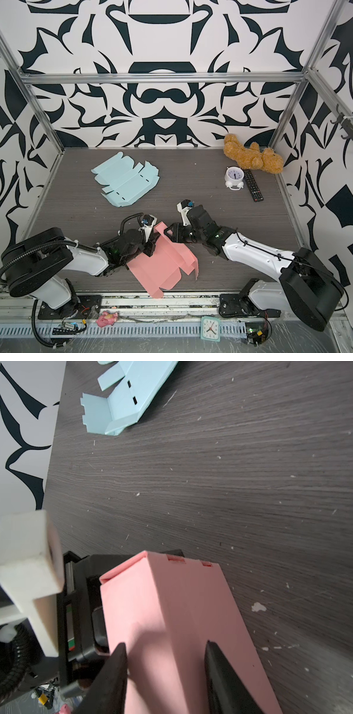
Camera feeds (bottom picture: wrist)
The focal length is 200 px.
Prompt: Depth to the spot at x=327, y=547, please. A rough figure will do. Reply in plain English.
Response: In camera coordinates, the spot at x=327, y=547 has a depth of 14cm.

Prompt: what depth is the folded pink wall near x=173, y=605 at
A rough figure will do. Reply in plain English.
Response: The range from the camera to the folded pink wall near x=173, y=605 is 10cm.

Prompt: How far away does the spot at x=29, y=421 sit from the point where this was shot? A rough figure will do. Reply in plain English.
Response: The picture puts the spot at x=29, y=421 at a depth of 55cm.

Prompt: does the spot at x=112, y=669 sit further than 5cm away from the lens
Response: Yes

